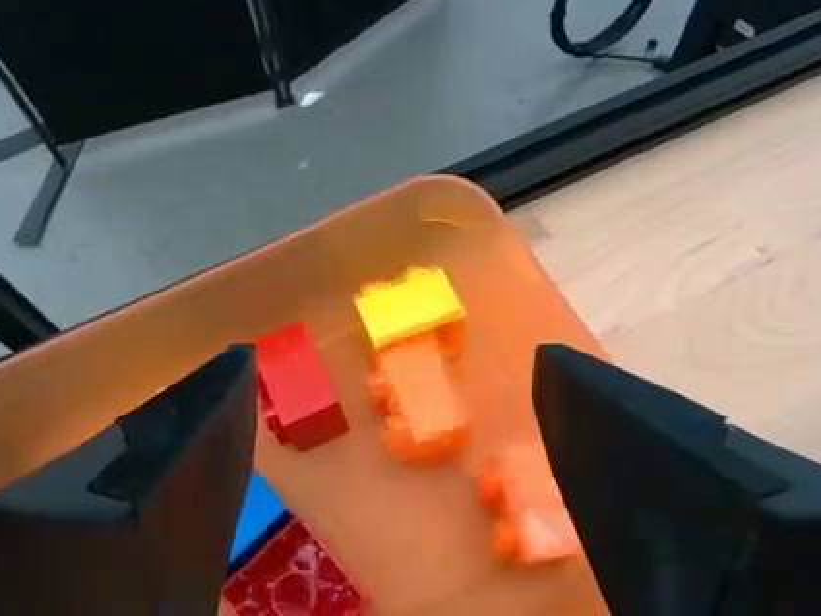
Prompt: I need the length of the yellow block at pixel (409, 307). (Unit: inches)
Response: 1.2

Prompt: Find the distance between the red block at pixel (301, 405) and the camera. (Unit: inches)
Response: 7.7

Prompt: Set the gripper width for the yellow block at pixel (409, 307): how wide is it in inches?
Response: 0.8

